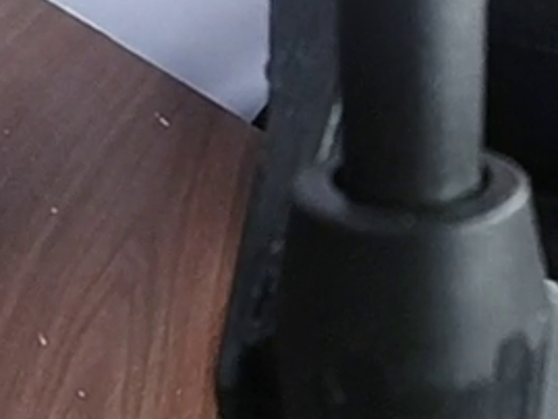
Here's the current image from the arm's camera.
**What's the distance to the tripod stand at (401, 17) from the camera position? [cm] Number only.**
4.6

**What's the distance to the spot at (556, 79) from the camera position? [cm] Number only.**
10.9

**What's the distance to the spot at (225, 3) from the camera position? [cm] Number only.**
59.2

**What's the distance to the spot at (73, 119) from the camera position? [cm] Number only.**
44.9

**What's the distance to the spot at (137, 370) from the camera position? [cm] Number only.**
34.2

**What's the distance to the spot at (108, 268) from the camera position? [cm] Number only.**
37.9

